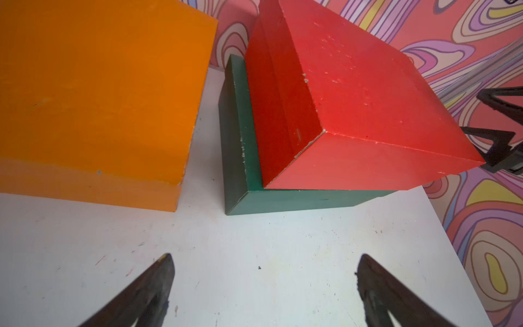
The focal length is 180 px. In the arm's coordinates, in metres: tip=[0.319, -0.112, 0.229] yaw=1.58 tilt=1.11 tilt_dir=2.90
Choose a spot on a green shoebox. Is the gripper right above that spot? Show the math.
Green shoebox: pixel (248, 199)
Going straight down, the gripper lands at: (195, 281)
Gap right in the picture ≈ 0.037 m
Gap up in the picture ≈ 0.084 m
Picture right, in the arm's axes = (cos(yaw), sin(yaw)) = (cos(1.58), sin(1.58)) = (-0.009, 1.000)
Picture up, in the arm's axes = (-sin(yaw), cos(yaw)) = (-1.000, -0.009)
Move = gap right * picture right + gap up * picture up = 0.037 * (-0.009, 1.000) + 0.084 * (-1.000, -0.009) = (-0.084, 0.036) m
Target = tip + move = (0.319, -0.112) + (-0.084, 0.036) = (0.235, -0.076) m
Distance to move = sqrt((-0.084)^2 + 0.036^2) = 0.091 m
Lined up (within 0.02 m)? 0.091 >= 0.02, so no
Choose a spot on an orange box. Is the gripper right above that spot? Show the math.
Orange box: pixel (104, 65)
Going straight down, the gripper lands at: (195, 281)
Gap right in the picture ≈ -0.162 m
Gap up in the picture ≈ 0.202 m
Picture right, in the arm's axes = (cos(yaw), sin(yaw)) = (cos(1.58), sin(1.58)) = (-0.009, 1.000)
Picture up, in the arm's axes = (-sin(yaw), cos(yaw)) = (-1.000, -0.009)
Move = gap right * picture right + gap up * picture up = -0.162 * (-0.009, 1.000) + 0.202 * (-1.000, -0.009) = (-0.201, -0.164) m
Target = tip + move = (0.319, -0.112) + (-0.201, -0.164) = (0.118, -0.276) m
Distance to move = sqrt((-0.201)^2 + (-0.164)^2) = 0.259 m
Lined up (within 0.02 m)? 0.259 >= 0.02, so no
